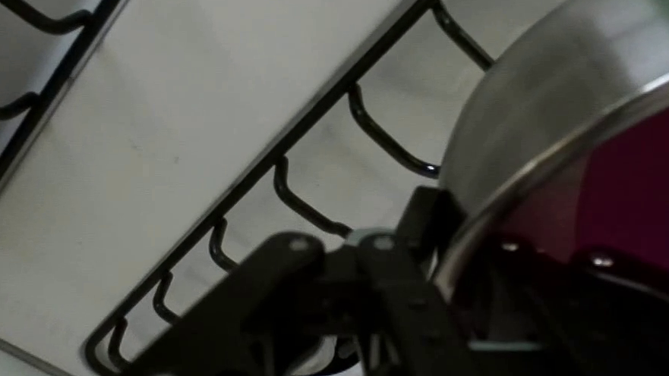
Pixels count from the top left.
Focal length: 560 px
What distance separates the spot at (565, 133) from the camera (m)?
0.114 m
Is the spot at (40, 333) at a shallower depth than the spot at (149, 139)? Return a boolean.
False
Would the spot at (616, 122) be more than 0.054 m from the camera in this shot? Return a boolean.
True
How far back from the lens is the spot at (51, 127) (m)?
0.301 m
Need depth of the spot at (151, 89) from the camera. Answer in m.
0.285 m
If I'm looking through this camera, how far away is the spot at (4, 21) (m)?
0.284 m
